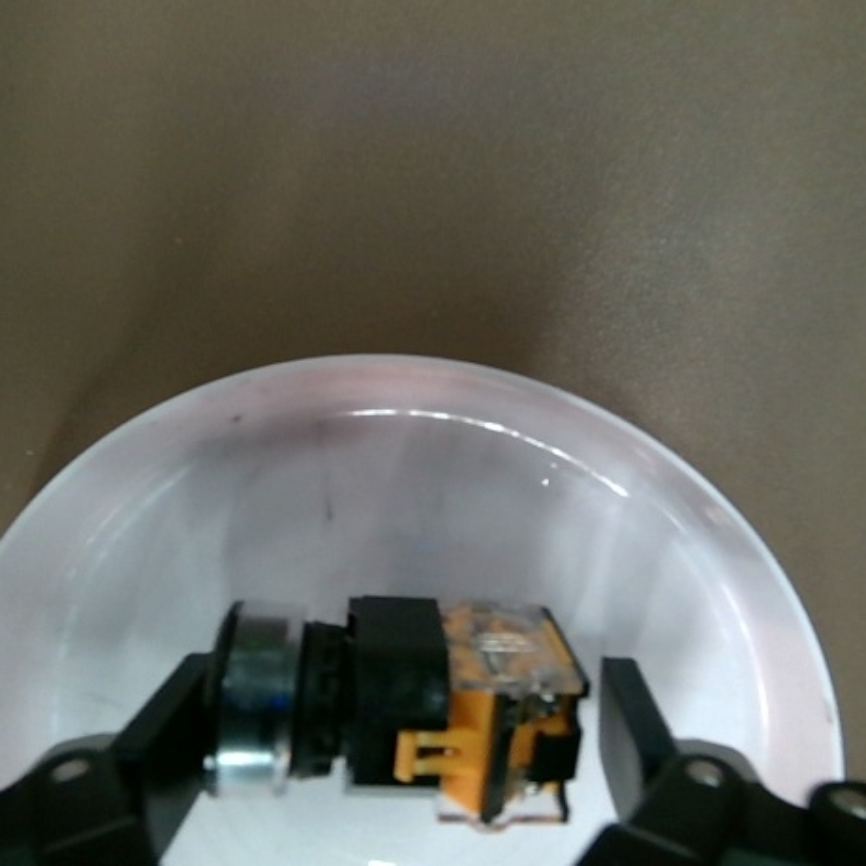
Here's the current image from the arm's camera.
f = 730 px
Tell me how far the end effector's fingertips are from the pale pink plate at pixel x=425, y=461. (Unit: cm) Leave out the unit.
5.1
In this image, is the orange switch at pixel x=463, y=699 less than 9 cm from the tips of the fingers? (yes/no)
Yes
